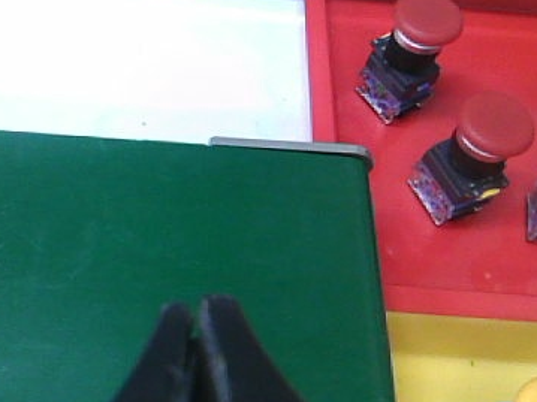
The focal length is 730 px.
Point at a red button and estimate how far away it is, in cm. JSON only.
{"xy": [427, 17], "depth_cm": 39.4}
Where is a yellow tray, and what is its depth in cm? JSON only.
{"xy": [456, 365], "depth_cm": 37.1}
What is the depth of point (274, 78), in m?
0.465
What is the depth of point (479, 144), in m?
0.357
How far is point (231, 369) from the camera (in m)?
0.089
